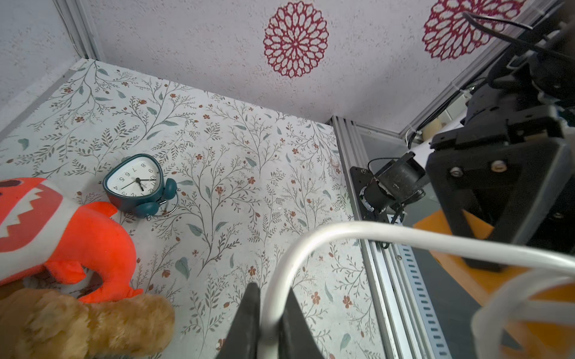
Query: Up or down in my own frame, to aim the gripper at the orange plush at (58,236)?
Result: Down.
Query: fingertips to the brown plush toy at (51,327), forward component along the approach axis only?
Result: 3.9 cm.
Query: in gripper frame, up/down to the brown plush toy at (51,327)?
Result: 10.2 cm down.
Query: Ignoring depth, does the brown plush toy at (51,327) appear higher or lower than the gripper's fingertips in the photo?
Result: Lower.
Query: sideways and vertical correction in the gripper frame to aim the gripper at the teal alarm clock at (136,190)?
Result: 21.5 cm to the left, then 7.2 cm down.
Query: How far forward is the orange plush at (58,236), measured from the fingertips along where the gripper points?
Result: 11.7 cm.
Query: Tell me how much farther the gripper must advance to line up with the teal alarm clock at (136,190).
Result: 21.3 cm.
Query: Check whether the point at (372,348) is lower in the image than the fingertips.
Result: Yes.
